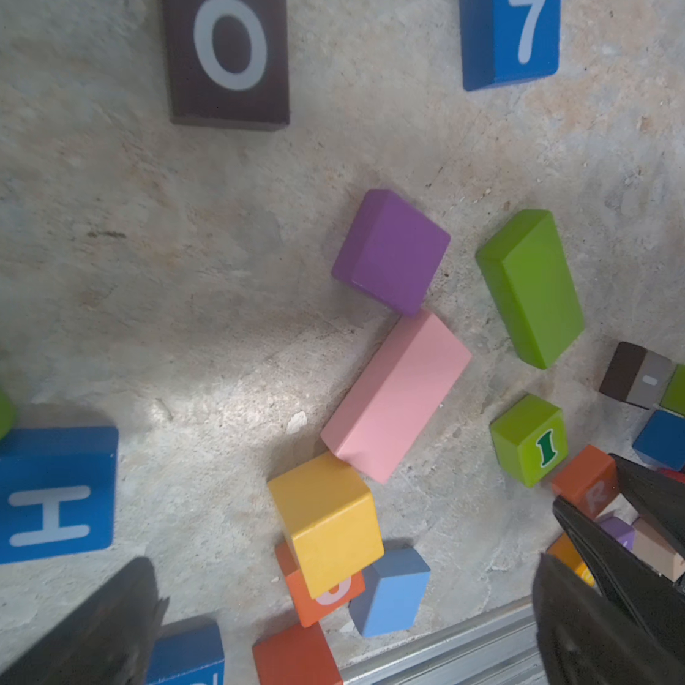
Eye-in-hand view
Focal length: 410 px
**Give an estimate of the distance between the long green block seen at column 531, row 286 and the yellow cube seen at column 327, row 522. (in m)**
about 0.11 m

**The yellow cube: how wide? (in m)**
about 0.03 m

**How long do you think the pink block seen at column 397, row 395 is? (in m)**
about 0.06 m

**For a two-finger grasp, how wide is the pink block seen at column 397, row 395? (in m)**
about 0.03 m

